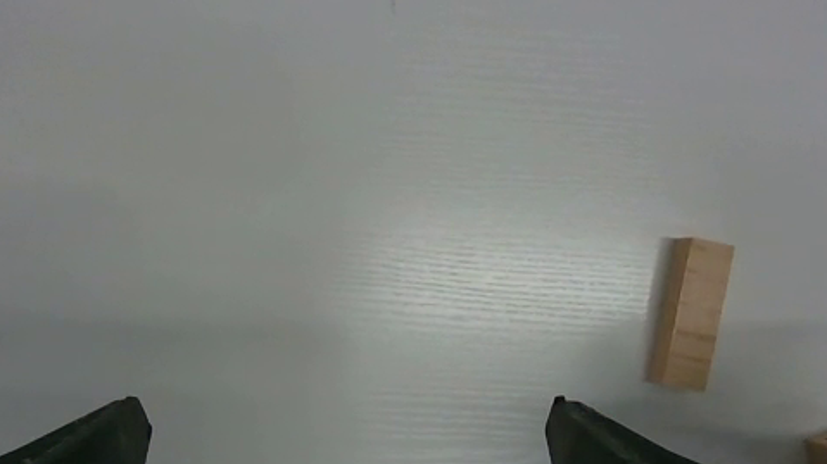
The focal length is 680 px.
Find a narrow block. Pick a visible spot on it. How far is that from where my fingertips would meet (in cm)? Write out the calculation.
Where the fingertips would meet: at (343, 412), depth: about 14.9 cm
Narrow block: at (700, 268), depth: about 33.4 cm
Forward = object depth - fingertip depth = 33.4 - 14.9 = 18.5 cm
Right of the fingertips: about 16.9 cm
Down from the fingertips: about -4.9 cm
Total distance = sqrt(forward^2 + right^2 + down^2) = sqrt(18.5^2 + 16.9^2 + (-4.9)^2) = 25.5 cm
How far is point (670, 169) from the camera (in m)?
0.339
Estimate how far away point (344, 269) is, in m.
0.320
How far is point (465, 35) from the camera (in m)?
0.319
